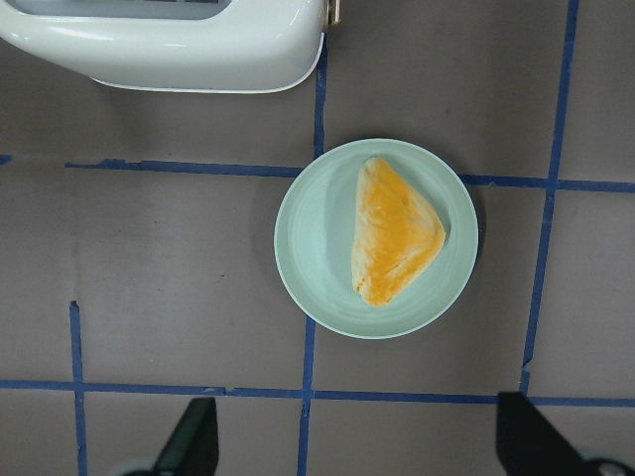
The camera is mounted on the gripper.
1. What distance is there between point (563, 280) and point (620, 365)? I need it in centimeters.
12.2cm
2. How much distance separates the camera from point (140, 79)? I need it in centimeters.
37.8cm
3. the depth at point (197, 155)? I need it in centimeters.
45.5cm
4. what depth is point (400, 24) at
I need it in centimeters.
43.8cm
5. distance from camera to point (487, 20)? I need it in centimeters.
43.8cm
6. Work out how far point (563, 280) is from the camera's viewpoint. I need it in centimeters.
48.5cm
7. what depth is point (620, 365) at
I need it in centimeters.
50.4cm
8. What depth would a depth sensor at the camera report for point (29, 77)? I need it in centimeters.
43.9cm
